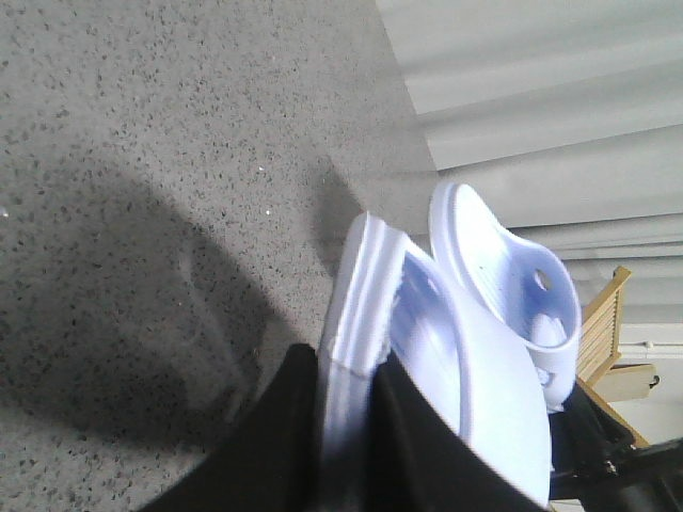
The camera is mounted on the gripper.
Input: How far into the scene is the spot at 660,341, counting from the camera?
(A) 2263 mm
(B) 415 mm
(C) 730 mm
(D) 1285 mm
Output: (D)
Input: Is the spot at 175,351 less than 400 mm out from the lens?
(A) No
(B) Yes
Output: (B)
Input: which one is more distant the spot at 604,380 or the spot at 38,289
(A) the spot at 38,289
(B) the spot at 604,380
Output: (B)
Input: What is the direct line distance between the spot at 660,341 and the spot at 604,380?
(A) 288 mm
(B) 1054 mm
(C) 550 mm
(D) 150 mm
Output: (A)
